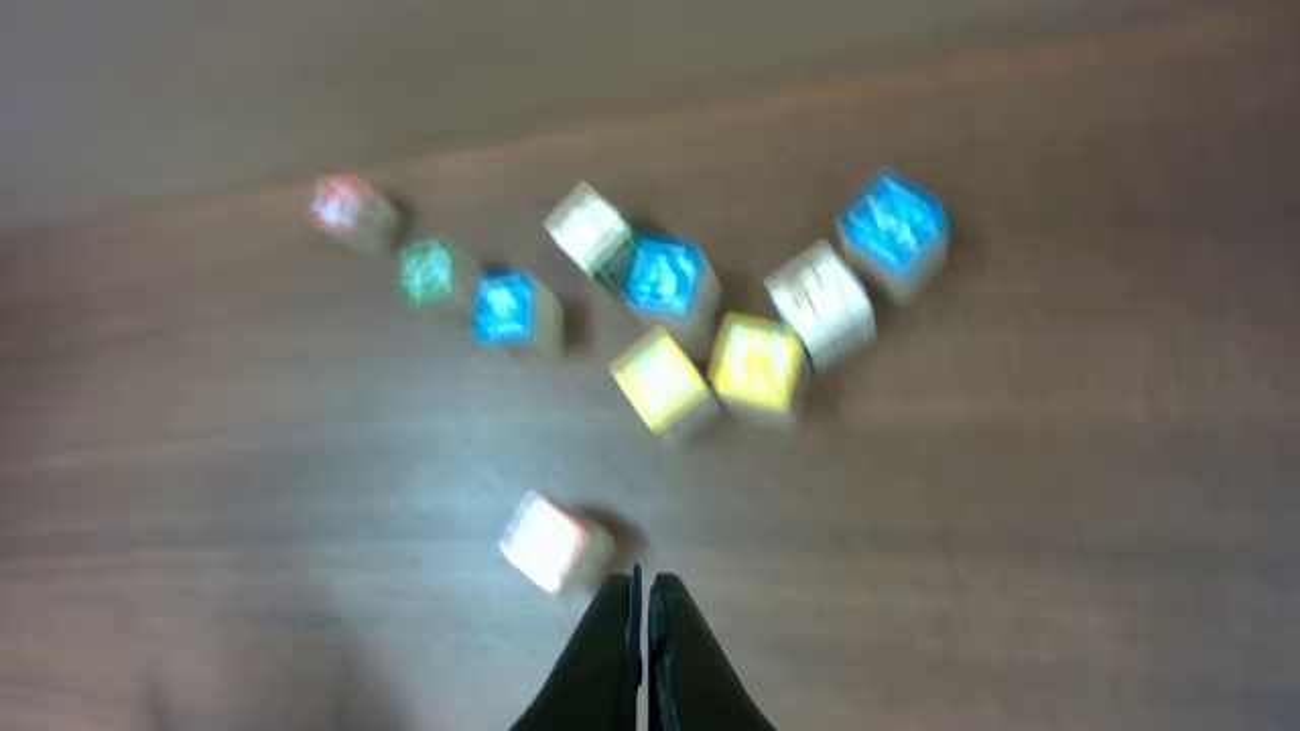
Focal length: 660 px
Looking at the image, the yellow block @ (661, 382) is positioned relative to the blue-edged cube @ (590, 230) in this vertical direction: down.
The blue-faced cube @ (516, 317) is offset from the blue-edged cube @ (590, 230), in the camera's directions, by 3 cm to the left, 4 cm down and 0 cm forward.
